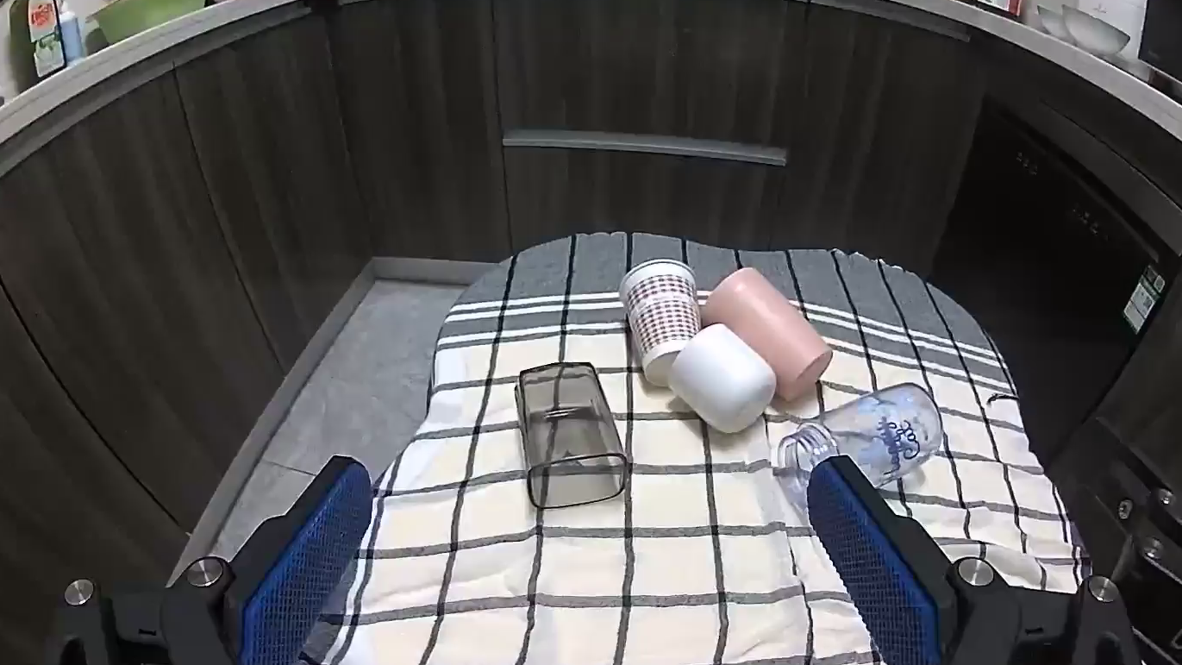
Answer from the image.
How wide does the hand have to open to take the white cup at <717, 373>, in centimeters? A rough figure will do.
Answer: about 8 cm
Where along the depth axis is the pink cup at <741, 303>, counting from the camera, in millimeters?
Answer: about 435 mm
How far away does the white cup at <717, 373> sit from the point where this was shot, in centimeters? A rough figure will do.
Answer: about 39 cm
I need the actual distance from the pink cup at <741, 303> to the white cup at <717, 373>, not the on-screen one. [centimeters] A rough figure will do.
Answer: about 8 cm
